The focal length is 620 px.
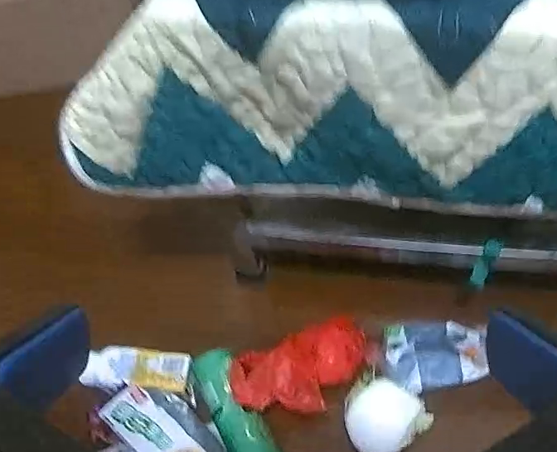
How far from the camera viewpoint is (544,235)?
576 millimetres

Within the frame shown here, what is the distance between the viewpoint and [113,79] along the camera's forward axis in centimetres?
46.2

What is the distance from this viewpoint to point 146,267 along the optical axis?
772mm

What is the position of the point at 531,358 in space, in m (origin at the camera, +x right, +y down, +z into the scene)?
(0.048, 0.026, 0.109)

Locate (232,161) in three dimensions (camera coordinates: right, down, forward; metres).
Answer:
(-0.039, -0.055, 0.523)

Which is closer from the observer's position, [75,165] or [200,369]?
[75,165]

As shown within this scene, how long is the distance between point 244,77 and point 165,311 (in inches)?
14.55

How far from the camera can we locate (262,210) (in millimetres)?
656

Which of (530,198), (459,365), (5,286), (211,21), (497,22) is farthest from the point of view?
(5,286)

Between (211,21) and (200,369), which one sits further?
(200,369)

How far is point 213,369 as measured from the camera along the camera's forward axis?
2.038 feet

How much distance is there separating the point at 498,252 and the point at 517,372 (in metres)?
0.489

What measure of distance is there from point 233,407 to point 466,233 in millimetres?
287

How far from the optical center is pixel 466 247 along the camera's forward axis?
1.936 feet

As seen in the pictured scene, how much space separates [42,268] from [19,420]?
0.781 meters

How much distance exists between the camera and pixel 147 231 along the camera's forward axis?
2.642 ft

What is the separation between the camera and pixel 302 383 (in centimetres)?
59.5

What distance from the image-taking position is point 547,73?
1.243 ft

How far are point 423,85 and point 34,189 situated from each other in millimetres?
671

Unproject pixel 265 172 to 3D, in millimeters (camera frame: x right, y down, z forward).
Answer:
(-11, -46, 531)

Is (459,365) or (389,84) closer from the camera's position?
(389,84)

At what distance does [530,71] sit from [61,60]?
81.5cm

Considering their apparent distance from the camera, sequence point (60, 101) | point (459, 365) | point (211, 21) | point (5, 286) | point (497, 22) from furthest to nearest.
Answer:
1. point (60, 101)
2. point (5, 286)
3. point (459, 365)
4. point (211, 21)
5. point (497, 22)
